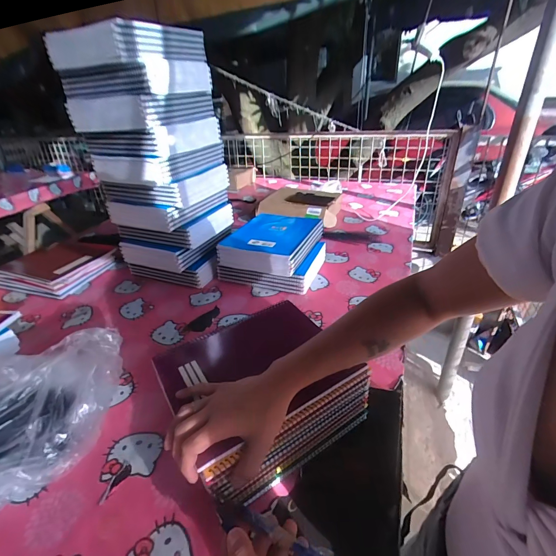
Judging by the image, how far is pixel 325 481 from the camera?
1.443ft

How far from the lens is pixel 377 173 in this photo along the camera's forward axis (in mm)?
1936

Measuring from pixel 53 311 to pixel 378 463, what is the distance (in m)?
0.837

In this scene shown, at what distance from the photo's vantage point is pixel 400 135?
1.749 metres

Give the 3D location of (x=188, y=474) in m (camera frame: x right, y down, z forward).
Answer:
(-0.096, 0.210, 0.343)

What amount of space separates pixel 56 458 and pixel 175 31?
0.812m

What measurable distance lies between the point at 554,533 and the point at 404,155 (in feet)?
6.172

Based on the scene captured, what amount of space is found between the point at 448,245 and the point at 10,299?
198.7cm

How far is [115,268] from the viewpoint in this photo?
3.418 feet

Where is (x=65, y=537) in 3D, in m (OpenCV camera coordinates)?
(-0.263, 0.321, 0.395)

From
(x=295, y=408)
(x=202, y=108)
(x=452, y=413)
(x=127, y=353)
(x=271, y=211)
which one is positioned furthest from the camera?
(x=452, y=413)

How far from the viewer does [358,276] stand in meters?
0.898

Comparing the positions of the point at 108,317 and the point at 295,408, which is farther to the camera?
the point at 108,317

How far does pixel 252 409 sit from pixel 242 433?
2.6 centimetres

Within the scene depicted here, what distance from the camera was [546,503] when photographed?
19.5cm

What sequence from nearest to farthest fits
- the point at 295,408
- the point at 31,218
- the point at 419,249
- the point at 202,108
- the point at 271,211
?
the point at 295,408, the point at 202,108, the point at 271,211, the point at 419,249, the point at 31,218

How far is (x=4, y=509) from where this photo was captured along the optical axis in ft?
1.400

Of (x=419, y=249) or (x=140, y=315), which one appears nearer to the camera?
(x=140, y=315)

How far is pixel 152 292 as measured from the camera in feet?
2.915

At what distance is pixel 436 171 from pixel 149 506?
6.144 ft

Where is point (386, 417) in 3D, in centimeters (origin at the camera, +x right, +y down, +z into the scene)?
(17.6, 22.7, 51.9)

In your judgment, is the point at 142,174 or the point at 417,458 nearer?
the point at 142,174

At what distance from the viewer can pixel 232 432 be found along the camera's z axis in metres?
0.350
